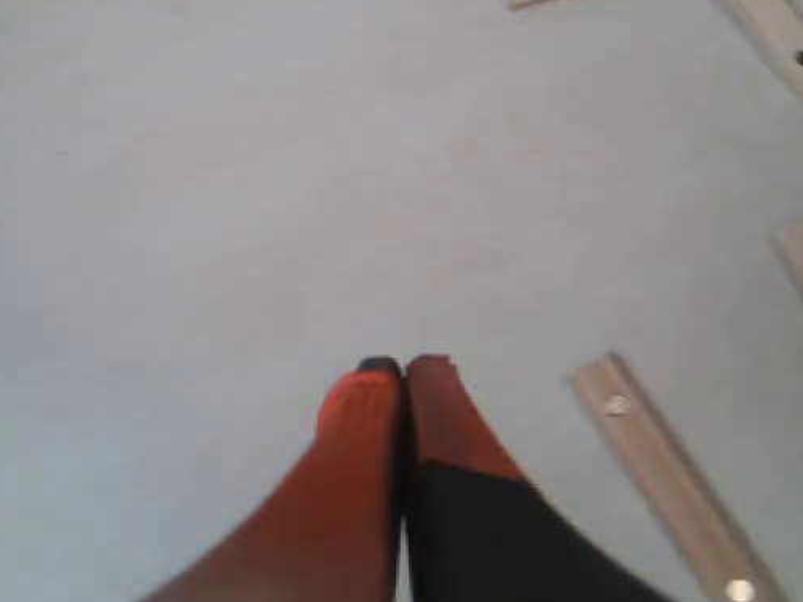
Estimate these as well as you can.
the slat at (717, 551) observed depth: 0.28 m
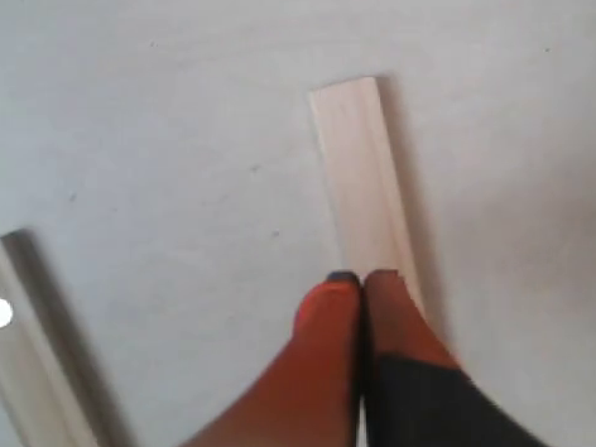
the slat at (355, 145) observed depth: 0.16 m
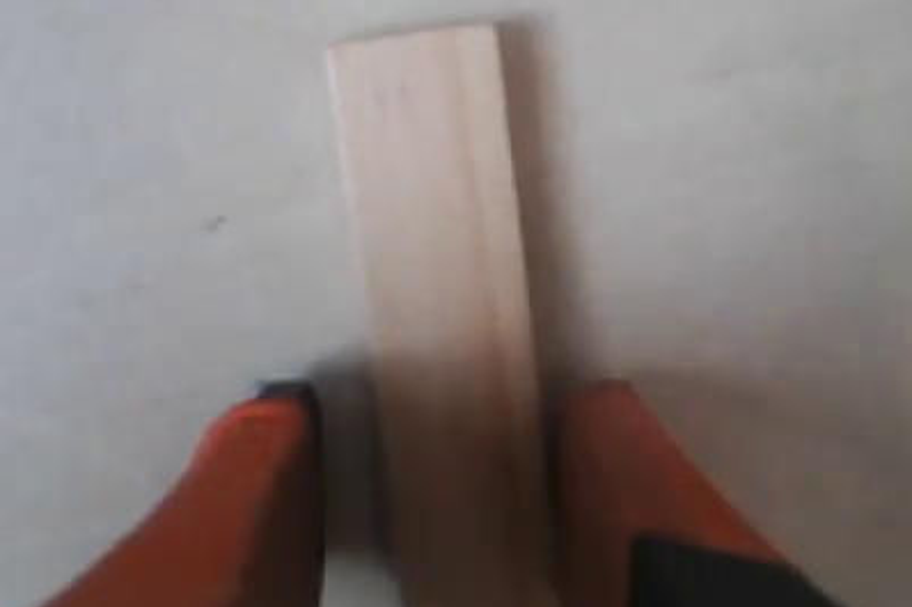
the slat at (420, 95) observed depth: 0.12 m
